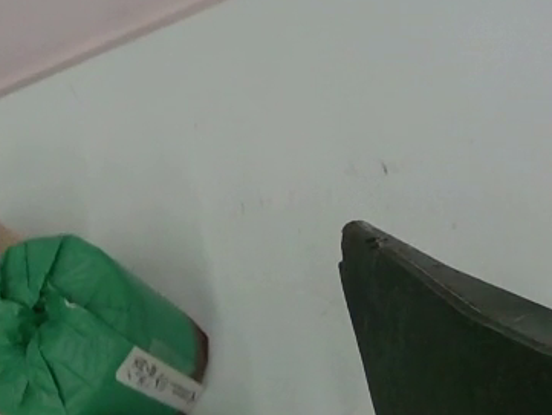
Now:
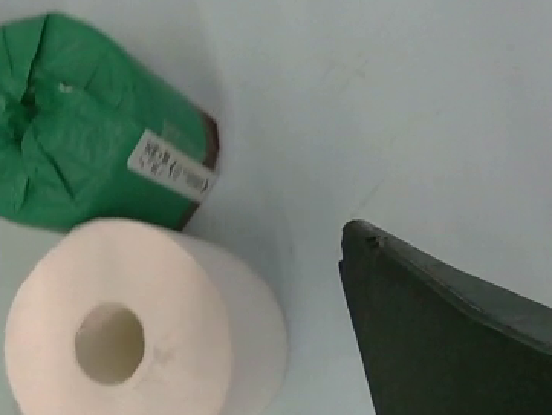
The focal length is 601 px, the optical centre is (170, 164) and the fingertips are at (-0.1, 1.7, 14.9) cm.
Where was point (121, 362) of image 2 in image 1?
out of view
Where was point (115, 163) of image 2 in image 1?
[105, 374]
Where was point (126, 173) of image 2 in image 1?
[114, 384]
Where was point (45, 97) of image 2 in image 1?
[53, 307]
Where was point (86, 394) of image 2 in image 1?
out of view
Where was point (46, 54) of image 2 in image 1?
[58, 271]
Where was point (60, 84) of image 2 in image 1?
[66, 300]
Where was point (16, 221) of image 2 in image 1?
out of view
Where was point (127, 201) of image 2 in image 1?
[113, 410]
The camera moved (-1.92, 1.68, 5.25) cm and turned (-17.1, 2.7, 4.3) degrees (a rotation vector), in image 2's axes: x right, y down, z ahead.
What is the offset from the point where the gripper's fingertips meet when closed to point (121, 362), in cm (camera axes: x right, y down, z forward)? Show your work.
Match in image 1: out of view, so can't triangulate
Depth ≈ 27.0 cm
Right of the camera = (x - centre x) * depth / focal length = (121 - 170) * 27.0 / 601 = -2.2 cm
Down from the camera = (y - centre y) * depth / focal length = (362 - 164) * 27.0 / 601 = 8.9 cm
From the fingertips = (right, down, depth) - fingertips = (-2.2, 8.9, 27.0) - (-0.1, 1.7, 14.9) = (-2.1, 7.2, 12.1) cm
Between the fingers? no
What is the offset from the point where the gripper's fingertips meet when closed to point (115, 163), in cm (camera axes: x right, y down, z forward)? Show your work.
Match in image 1: (105, 374)
Lens distortion: small, but the shift is too small to rely on once the turn is undone
Depth ≈ 27.1 cm
Right of the camera = (x - centre x) * depth / focal length = (115 - 170) * 27.1 / 601 = -2.5 cm
Down from the camera = (y - centre y) * depth / focal length = (163 - 164) * 27.1 / 601 = 0.0 cm
From the fingertips = (right, down, depth) - fingertips = (-2.5, 0.0, 27.1) - (-0.1, 1.7, 14.9) = (-2.4, -1.7, 12.2) cm
Between the fingers? no
